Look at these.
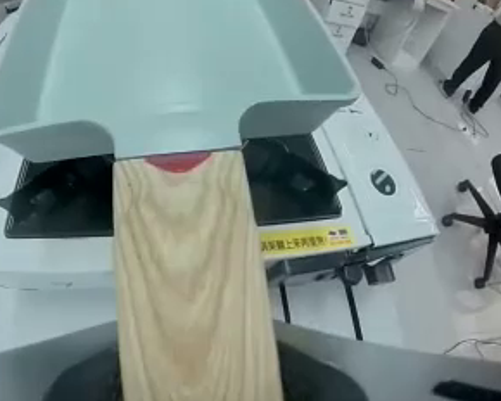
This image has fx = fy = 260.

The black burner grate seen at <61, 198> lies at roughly 127 millimetres from the camera.
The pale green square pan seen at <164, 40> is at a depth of 134 millimetres.
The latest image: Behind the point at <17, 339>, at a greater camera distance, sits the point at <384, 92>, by 1798 millimetres.
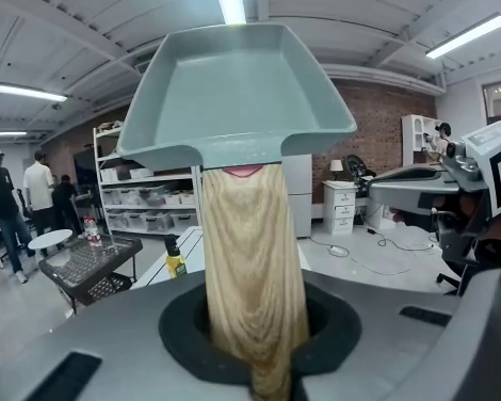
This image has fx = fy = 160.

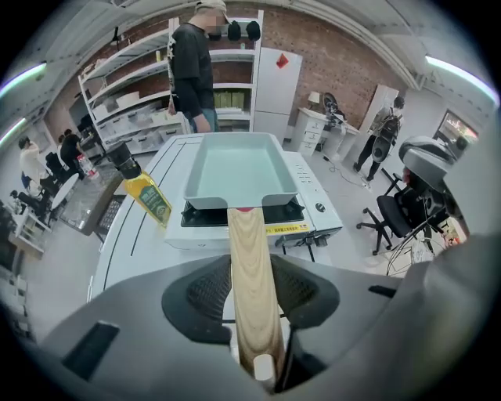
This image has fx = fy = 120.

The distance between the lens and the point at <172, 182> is 358 millimetres.
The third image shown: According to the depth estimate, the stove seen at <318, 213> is 211 millimetres from the camera.
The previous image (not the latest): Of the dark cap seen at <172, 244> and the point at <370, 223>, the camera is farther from the point at <370, 223>.
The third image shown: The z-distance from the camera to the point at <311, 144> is 1915 millimetres.
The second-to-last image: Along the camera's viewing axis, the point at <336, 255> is 1832 millimetres out.
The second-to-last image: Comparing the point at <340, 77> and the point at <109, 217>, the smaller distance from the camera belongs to the point at <340, 77>.
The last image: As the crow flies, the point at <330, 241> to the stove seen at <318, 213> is 1215 millimetres.
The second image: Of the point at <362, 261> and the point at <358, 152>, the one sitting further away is the point at <358, 152>.
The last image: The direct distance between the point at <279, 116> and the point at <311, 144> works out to 849 millimetres.
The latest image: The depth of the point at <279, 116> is 1513 millimetres.
